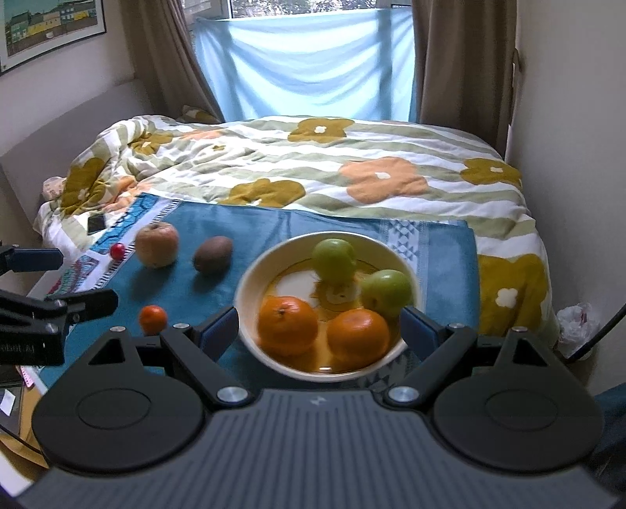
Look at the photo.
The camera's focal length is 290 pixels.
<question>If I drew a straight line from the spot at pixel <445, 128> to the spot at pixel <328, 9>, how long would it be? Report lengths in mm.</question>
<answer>866</answer>
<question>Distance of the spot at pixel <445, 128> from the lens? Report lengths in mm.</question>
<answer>1208</answer>
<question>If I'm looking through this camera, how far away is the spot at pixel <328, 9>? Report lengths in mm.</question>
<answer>1165</answer>
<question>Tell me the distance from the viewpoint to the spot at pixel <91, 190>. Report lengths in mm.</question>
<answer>924</answer>
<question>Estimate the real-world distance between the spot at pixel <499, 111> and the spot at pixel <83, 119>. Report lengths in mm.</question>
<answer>2107</answer>
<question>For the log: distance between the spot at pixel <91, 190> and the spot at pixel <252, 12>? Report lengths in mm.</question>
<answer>1248</answer>
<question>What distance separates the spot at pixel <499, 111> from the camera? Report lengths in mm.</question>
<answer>1103</answer>
